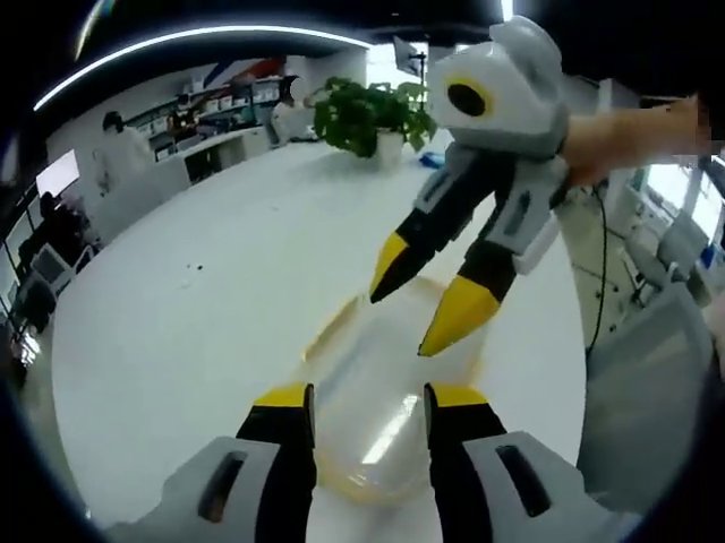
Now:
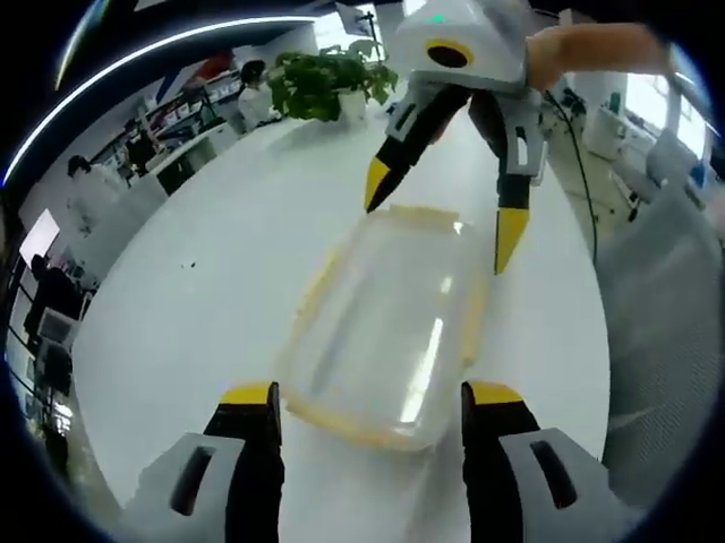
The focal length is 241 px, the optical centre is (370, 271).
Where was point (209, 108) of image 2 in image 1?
[250, 107]
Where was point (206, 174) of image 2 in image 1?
[232, 176]
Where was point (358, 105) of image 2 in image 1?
[394, 148]
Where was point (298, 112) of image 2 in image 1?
[335, 139]
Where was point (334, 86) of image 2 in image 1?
[376, 124]
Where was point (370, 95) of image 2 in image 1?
[408, 140]
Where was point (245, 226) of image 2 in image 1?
[259, 244]
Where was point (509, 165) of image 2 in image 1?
moved
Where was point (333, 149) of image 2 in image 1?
[361, 187]
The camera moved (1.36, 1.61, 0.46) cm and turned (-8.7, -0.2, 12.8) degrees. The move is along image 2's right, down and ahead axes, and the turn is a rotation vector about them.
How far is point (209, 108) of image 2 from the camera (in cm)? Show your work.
Same point in image 1: (250, 107)
Lens distortion: too large to triangulate
Depth: about 211.2 cm
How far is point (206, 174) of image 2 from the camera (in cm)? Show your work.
Same point in image 1: (232, 176)
Lens distortion: too large to triangulate
Depth: about 67.2 cm
